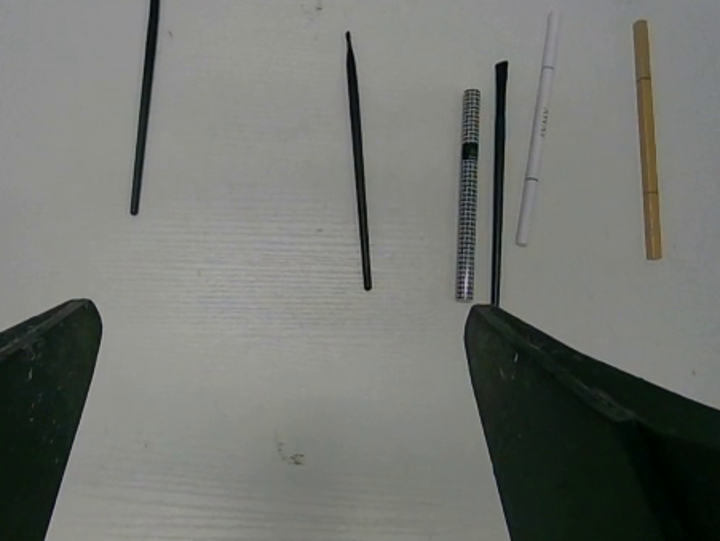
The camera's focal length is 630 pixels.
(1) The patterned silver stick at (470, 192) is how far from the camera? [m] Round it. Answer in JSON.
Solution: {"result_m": 0.37}
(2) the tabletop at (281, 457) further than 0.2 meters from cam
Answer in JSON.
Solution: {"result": true}
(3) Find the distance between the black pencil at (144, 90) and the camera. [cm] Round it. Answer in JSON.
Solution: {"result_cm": 37}
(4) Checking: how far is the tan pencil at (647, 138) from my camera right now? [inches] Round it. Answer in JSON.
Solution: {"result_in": 15}
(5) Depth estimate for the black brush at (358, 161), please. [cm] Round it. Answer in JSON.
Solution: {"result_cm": 37}
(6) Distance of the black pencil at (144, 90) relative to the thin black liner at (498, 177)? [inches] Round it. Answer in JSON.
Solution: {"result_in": 9}
